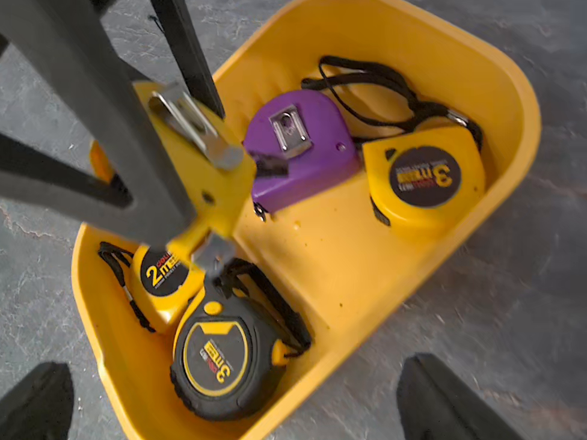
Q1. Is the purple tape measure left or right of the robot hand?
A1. Right.

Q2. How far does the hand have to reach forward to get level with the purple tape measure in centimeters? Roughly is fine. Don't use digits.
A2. Eighteen centimetres.

